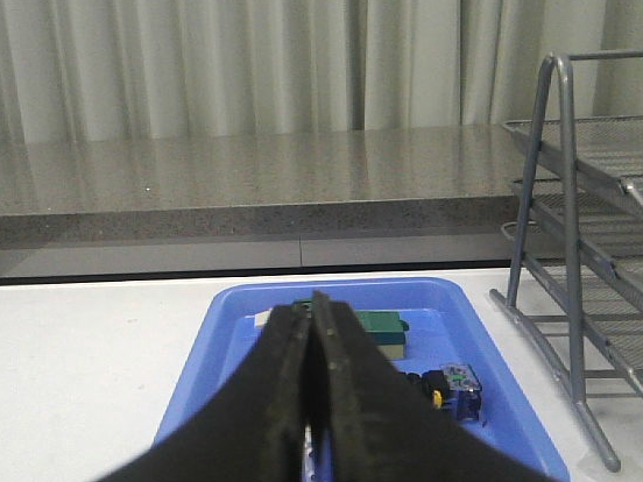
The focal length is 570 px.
> Report the point-to-point distance between the surface at x=405, y=293 and the surface at x=276, y=134.
A: 69.0 cm
B: 45.0 cm
A
> how far away is the surface at x=602, y=466 from the camera in this shot
A: 85.6 cm
B: 19.6 cm
C: 179.1 cm
D: 40.9 cm
D
> What's the range from the camera to the surface at x=341, y=211?
A: 72.8 cm
B: 31.5 cm
C: 47.8 cm
A
> Depth check: is the surface at x=405, y=293 in front of the surface at x=276, y=134 from the camera's point of view?
A: Yes
B: No
A
> What is the distance between the camera and the surface at x=34, y=151?
A: 119.3 cm
B: 169.2 cm
C: 59.3 cm
D: 84.1 cm
A
> Give me the range from the camera to the surface at x=382, y=39.
A: 175.5 cm
B: 117.5 cm
B
> Is the surface at x=280, y=307 at less than 9 cm from the camera?
A: No
B: Yes
A
